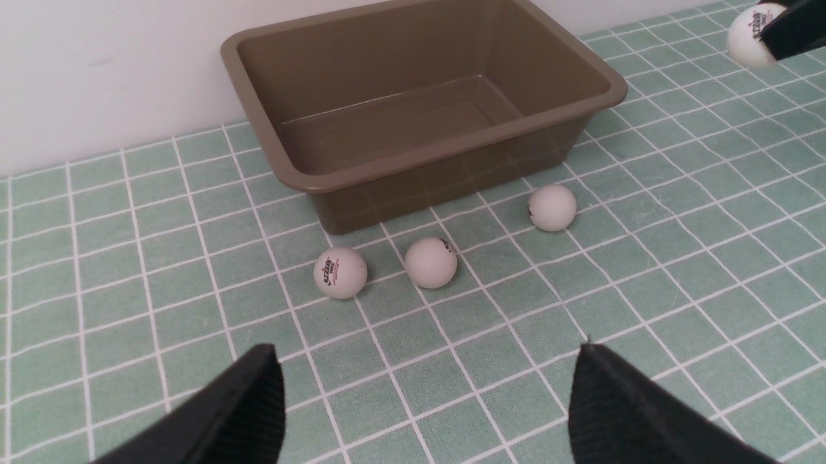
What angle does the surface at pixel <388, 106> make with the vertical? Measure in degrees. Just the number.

87

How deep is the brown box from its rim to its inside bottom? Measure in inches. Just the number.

3.5

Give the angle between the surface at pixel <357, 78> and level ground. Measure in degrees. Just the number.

84

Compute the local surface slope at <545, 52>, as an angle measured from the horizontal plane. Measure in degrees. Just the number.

80

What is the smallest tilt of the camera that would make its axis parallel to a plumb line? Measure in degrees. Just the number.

44

